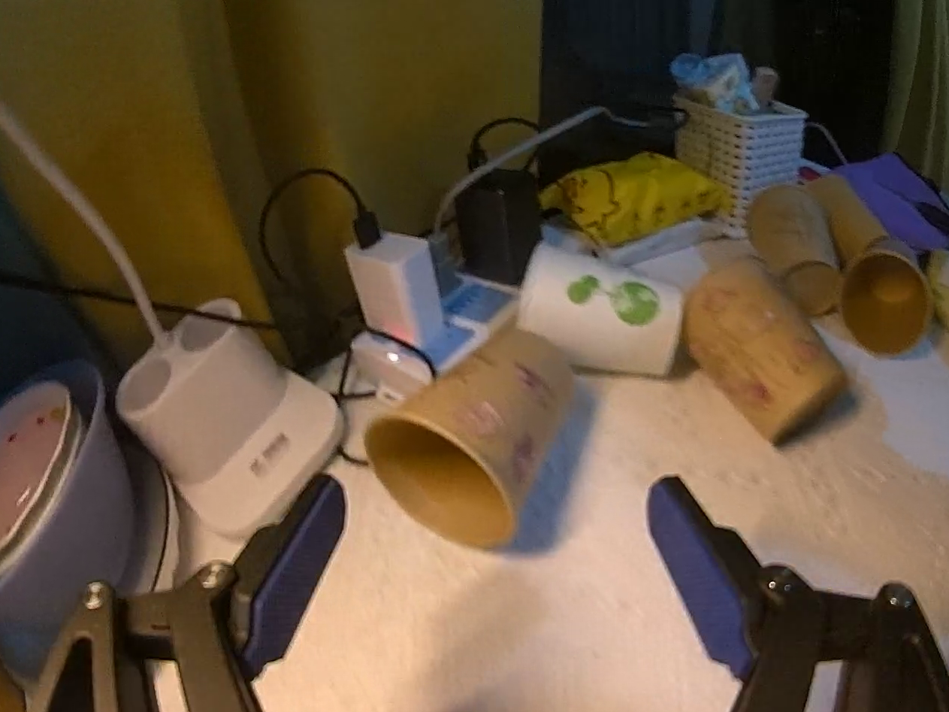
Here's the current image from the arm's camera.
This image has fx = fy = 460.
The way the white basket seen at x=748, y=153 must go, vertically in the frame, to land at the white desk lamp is down.
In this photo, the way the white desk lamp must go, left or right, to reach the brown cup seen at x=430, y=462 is right.
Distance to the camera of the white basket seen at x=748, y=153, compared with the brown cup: farther.
